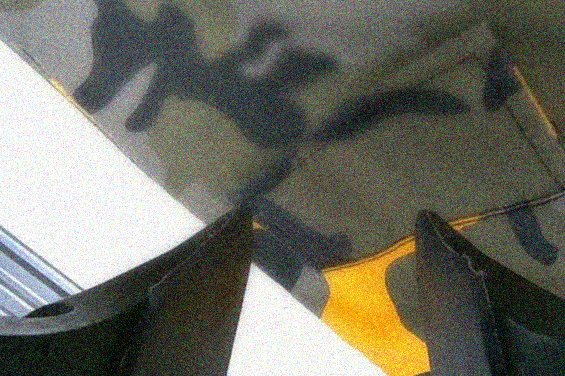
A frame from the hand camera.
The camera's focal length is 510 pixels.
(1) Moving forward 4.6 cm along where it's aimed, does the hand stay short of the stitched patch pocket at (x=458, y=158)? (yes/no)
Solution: no
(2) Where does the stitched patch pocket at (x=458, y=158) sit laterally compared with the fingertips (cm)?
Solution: right 3.9
